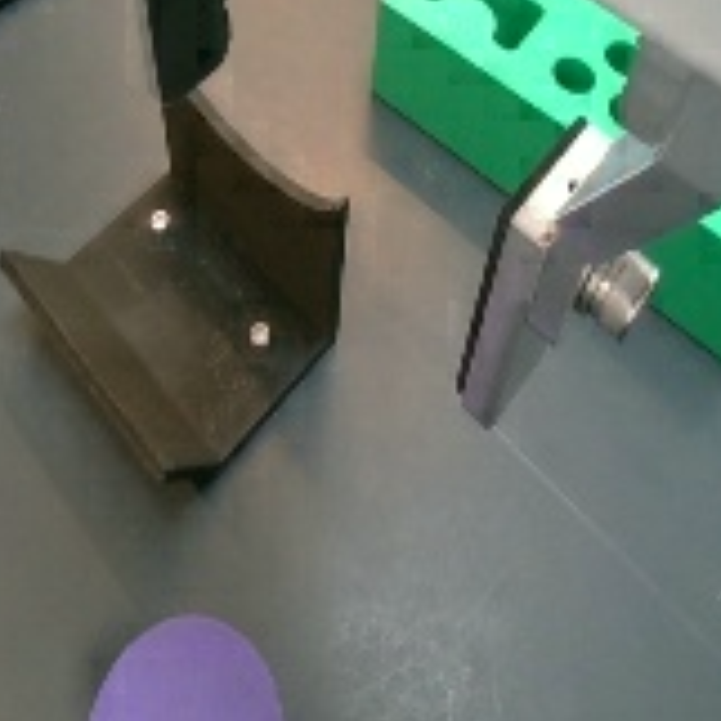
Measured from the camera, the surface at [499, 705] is 28.2cm away.
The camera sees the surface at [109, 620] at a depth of 27.9cm.
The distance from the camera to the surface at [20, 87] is 40.1cm.
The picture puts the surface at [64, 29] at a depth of 42.6cm.
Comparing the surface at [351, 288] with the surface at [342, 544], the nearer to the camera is the surface at [342, 544].
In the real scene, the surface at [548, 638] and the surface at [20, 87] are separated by 36.7cm, point to point.
